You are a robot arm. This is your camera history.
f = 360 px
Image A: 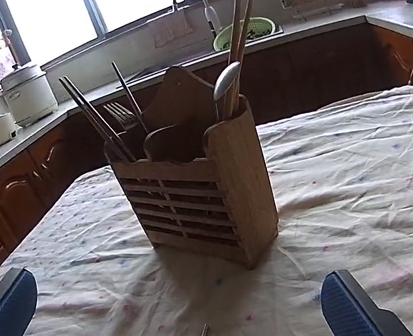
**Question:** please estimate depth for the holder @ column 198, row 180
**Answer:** 30.0 cm.

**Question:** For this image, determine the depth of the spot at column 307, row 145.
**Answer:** 50.4 cm.

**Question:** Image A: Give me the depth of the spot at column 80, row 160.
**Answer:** 166.6 cm.

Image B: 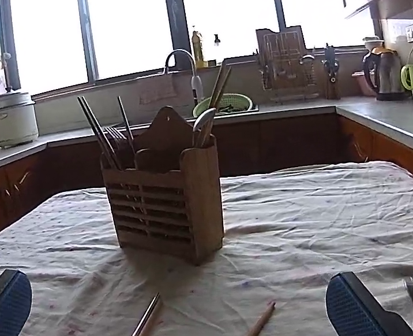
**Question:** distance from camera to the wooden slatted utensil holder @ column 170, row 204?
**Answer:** 41.7 cm.

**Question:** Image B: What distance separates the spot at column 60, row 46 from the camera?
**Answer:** 234.3 cm.

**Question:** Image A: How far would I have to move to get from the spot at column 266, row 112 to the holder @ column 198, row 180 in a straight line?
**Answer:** 122.7 cm.

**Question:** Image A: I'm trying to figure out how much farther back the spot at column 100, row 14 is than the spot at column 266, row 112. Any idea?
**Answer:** 65.7 cm.

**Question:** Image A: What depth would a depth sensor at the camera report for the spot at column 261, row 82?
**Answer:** 141.7 cm.

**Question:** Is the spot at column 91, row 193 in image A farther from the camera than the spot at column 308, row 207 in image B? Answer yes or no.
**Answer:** Yes.

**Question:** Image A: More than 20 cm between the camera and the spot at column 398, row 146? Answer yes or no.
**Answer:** Yes.

